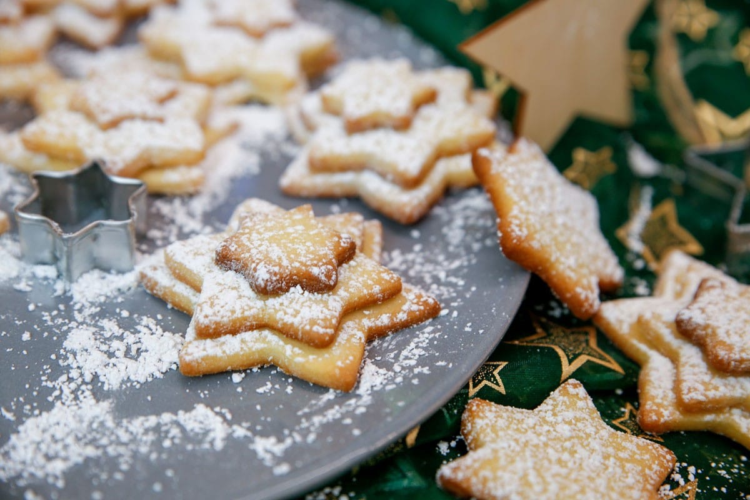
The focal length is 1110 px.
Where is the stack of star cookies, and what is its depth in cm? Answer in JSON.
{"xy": [285, 294], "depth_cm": 25.3}
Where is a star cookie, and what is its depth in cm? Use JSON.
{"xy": [269, 340], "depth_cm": 25.1}
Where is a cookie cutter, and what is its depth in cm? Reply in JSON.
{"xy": [81, 221], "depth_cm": 29.5}
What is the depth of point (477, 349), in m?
0.255
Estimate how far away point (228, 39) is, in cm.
35.0
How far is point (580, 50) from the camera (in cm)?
34.0
